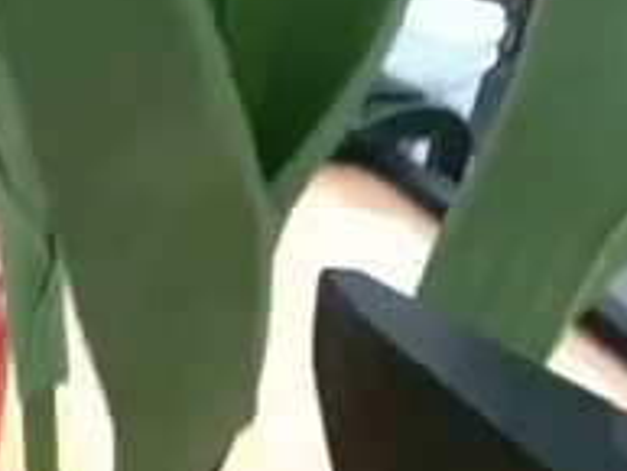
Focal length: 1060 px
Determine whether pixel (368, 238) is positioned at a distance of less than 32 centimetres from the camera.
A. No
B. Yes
A.

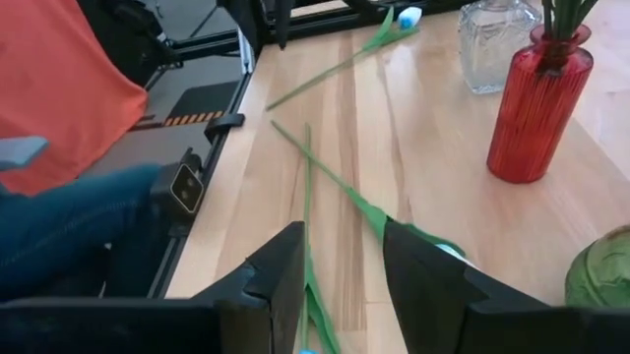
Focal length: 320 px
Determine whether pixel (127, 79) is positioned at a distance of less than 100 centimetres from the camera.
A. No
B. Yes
A.

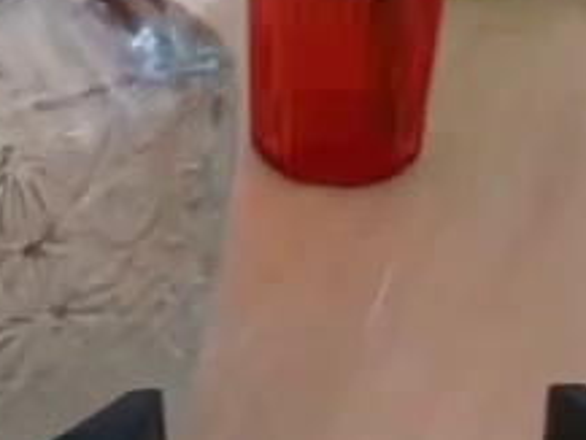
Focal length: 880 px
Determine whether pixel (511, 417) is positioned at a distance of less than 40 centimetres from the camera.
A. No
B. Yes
B.

